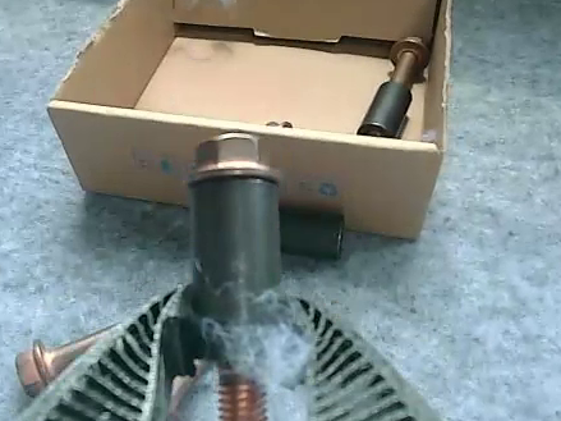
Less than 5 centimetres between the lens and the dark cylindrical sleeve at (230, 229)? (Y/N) N
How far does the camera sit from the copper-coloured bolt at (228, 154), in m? 0.103
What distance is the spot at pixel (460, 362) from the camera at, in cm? 20.3
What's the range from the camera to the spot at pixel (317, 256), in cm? 22.9
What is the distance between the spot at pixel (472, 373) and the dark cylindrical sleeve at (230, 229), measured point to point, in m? 0.134
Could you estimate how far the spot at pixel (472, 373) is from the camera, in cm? 20.1
